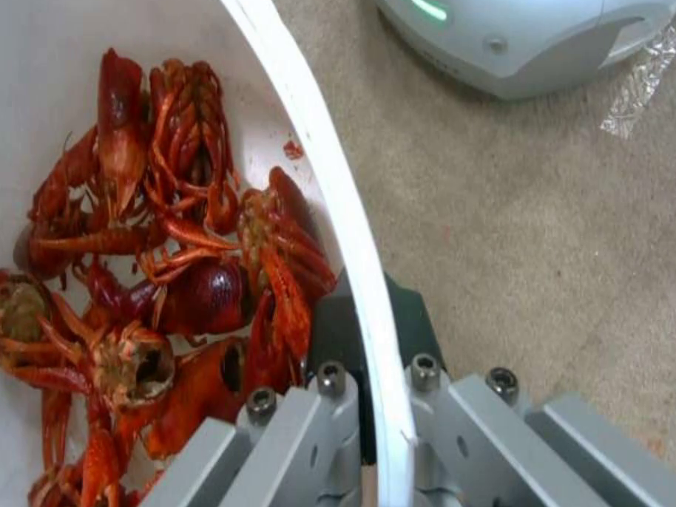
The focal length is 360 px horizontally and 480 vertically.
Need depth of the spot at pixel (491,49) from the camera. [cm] 52.2 centimeters
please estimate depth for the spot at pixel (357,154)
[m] 0.752 meters
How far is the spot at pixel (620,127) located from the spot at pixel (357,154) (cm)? 45.8 centimeters
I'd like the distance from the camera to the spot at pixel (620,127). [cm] 62.5 centimeters
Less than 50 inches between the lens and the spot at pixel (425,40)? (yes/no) yes
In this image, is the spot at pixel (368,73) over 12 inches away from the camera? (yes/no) yes
